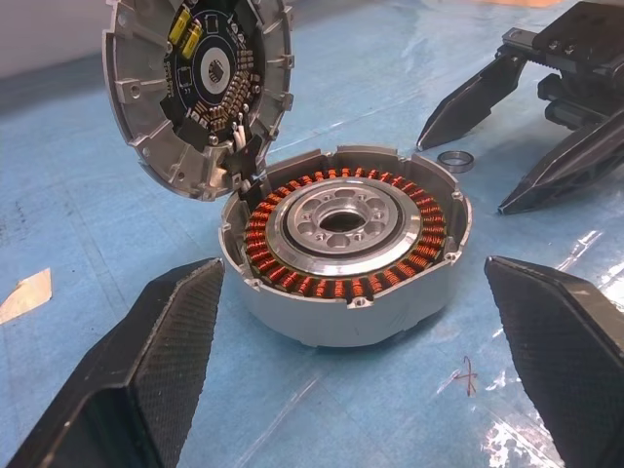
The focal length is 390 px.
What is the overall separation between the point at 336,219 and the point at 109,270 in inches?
4.79

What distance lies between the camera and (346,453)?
0.119m

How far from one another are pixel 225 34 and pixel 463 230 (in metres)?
0.114

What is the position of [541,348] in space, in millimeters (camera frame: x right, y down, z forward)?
(44, 22, 75)

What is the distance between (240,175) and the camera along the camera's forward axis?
0.159 metres

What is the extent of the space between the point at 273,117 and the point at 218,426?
0.409 feet

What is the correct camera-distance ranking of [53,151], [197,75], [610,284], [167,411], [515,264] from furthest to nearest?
[53,151] → [610,284] → [197,75] → [515,264] → [167,411]

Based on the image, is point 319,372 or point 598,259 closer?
point 319,372

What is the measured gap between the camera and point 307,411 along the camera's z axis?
130 millimetres

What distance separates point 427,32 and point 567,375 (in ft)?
1.571

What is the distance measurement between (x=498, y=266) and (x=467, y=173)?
0.479 ft

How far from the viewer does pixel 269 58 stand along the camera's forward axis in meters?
0.157

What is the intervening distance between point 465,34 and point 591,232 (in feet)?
1.136

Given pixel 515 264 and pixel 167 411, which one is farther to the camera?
pixel 515 264

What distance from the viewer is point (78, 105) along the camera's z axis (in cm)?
38.4

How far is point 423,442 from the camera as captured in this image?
119 mm

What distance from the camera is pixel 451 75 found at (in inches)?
13.64

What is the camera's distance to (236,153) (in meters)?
0.156

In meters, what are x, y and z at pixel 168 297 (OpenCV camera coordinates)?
(-0.028, 0.012, 0.074)

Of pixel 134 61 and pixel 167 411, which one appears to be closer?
pixel 167 411

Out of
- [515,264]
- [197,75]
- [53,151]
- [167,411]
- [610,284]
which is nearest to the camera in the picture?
[167,411]

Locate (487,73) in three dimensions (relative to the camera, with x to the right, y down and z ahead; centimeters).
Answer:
(10.3, -9.8, 22.8)

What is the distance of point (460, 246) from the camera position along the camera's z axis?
0.440 feet
